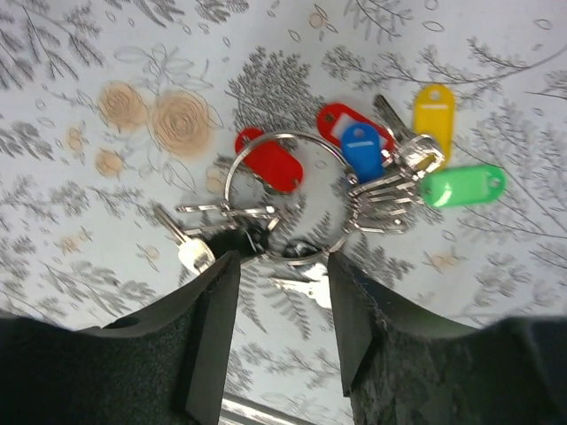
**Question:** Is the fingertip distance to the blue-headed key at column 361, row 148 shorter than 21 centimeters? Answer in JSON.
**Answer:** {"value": true}

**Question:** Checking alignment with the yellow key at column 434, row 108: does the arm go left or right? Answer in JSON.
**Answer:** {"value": "right"}

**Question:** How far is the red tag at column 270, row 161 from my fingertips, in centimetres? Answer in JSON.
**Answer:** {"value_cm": 8.0}

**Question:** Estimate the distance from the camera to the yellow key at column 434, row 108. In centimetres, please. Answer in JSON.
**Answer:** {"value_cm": 19.5}

